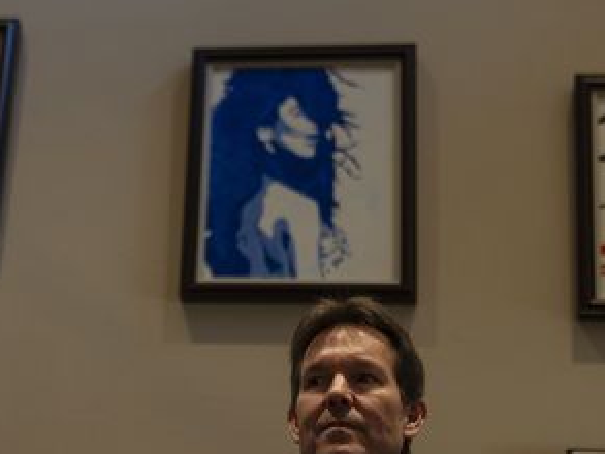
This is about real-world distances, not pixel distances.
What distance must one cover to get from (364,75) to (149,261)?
687mm

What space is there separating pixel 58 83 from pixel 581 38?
1.26m

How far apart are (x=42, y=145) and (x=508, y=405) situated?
1.26 metres

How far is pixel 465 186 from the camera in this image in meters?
3.49

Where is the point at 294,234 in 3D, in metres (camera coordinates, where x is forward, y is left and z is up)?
(3.44, 0.02, -0.02)

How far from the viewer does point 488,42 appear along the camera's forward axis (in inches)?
143

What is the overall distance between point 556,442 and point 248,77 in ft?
3.69

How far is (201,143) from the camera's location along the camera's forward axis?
3.52 meters

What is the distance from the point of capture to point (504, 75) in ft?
11.8

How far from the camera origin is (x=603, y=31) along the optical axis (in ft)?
11.9

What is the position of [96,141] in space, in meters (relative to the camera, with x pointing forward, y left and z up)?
(3.57, 0.50, 0.21)

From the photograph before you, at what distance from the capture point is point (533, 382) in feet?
10.8

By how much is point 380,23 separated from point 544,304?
81 cm

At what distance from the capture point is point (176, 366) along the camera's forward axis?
10.9 ft

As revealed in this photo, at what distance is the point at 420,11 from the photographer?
3677mm

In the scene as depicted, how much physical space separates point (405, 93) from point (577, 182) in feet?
1.45

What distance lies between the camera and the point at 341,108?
140 inches

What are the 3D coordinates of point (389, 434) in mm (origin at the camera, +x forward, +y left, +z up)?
(2197, -125, -305)
